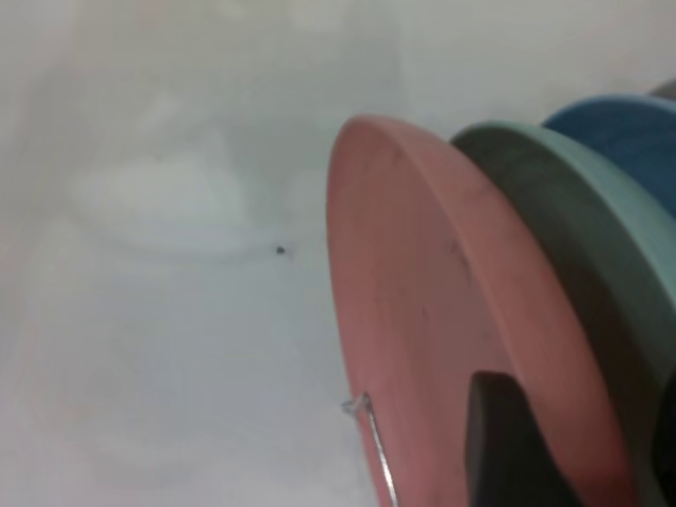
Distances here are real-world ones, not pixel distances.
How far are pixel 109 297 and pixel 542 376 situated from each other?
27.3 centimetres

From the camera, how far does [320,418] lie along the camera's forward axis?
312 millimetres

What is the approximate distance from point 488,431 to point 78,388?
270 mm

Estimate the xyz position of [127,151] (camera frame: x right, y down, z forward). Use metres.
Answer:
(-0.119, -0.062, 0.374)

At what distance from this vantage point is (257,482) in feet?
0.991

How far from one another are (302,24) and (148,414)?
252mm

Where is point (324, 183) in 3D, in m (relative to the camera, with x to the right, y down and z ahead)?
(-0.004, -0.043, 0.364)

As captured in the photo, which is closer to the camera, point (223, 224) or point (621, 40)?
point (223, 224)

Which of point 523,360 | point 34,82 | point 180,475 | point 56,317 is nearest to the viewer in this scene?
point 523,360

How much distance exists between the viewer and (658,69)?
1.270 feet

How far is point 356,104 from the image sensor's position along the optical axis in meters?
0.383

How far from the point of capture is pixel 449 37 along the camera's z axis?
1.315 feet

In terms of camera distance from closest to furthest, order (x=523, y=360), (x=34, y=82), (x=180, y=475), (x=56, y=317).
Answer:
(x=523, y=360) → (x=180, y=475) → (x=56, y=317) → (x=34, y=82)

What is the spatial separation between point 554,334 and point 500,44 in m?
0.319

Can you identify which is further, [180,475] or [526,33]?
[526,33]

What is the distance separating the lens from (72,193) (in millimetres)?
365

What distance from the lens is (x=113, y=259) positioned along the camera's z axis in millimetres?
348

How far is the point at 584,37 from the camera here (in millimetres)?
397

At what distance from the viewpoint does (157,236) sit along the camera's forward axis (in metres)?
0.353

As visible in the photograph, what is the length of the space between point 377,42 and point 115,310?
22.3cm

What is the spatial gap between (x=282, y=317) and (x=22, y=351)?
0.436 ft

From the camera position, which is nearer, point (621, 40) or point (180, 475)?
point (180, 475)

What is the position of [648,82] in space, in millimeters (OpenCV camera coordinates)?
(186, -104, 383)
